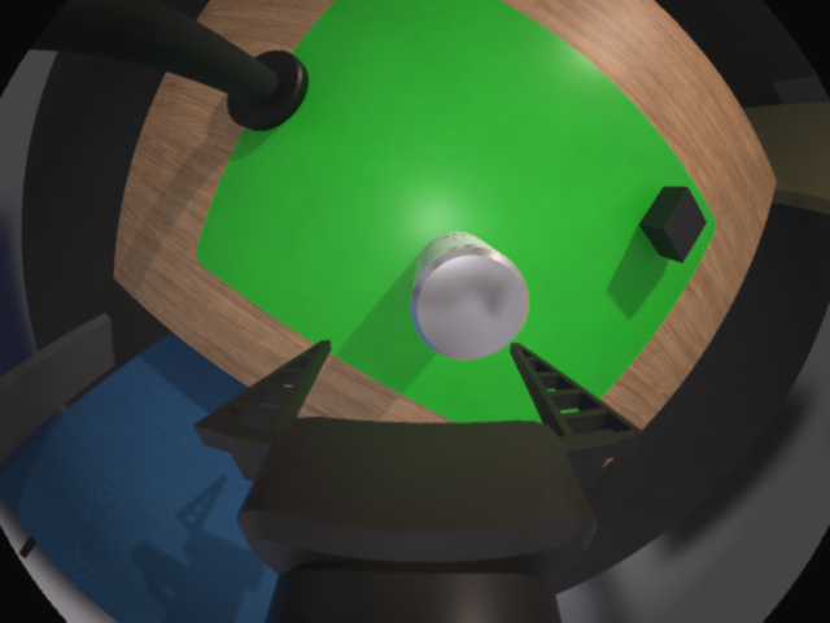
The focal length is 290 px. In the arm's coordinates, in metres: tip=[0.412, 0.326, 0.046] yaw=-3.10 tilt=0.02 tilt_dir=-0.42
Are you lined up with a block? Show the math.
Block: pixel (673, 222)
Spot straight below the gripper: (421, 325)
Offset right in the image: about 0.251 m
Offset up in the image: about 0.084 m
Image right, in the arm's axes = (cos(yaw), sin(yaw)) = (cos(-3.10), sin(-3.10)) = (-0.999, -0.042)
Image up, in the arm's axes = (-sin(yaw), cos(yaw)) = (0.042, -0.999)
Move = offset right * image right + offset up * image up = 0.251 * (-0.999, -0.042) + 0.084 * (0.042, -0.999) = (-0.247, -0.094) m
Goal = tip + move = (0.412, 0.326) + (-0.247, -0.094) = (0.165, 0.232) m
Distance to move = sqrt((-0.247)^2 + (-0.094)^2) = 0.264 m
Lined up (within 0.02 m)? 0.264 >= 0.02, so no
